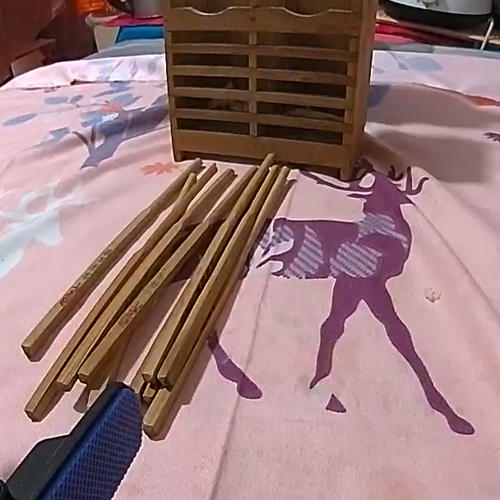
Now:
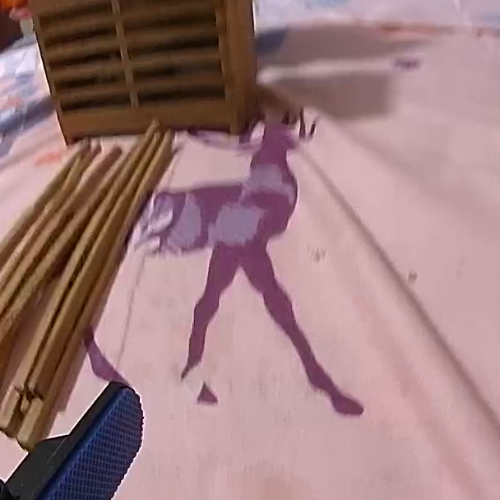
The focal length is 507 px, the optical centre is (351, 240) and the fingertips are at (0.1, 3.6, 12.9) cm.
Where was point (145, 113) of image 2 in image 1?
[261, 144]
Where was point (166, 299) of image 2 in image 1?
[292, 317]
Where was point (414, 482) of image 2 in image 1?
out of view
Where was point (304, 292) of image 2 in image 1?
[421, 327]
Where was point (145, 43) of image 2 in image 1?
[273, 79]
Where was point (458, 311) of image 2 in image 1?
out of view
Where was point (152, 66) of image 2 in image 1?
[277, 102]
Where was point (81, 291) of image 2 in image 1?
[209, 297]
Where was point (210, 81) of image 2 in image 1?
[331, 126]
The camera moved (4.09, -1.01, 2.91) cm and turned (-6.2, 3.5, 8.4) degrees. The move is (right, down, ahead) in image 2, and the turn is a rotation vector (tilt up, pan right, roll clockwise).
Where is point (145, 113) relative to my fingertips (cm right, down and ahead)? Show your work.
Same point in image 1: (261, 144)
Lens distortion: too large to triangulate
Depth by eye ≈ 31.4 cm
Right of the camera ≈ -13.9 cm
Down from the camera ≈ -8.6 cm
Offset = (right, down, depth) - fingertips = (-13.9, -8.6, 31.4) - (0.1, 3.6, 12.9) = (-14.0, -12.2, 18.5) cm
Is that point where the fingertips would close? no
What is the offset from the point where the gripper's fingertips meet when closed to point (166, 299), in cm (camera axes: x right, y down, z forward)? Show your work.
Same point in image 1: (292, 317)
Lens distortion: too large to triangulate
Depth by eye ≈ 20.4 cm
Right of the camera ≈ -7.8 cm
Down from the camera ≈ 2.5 cm
Offset = (right, down, depth) - fingertips = (-7.8, 2.5, 20.4) - (0.1, 3.6, 12.9) = (-7.9, -1.1, 7.5) cm
Is that point where the fingertips would close? no
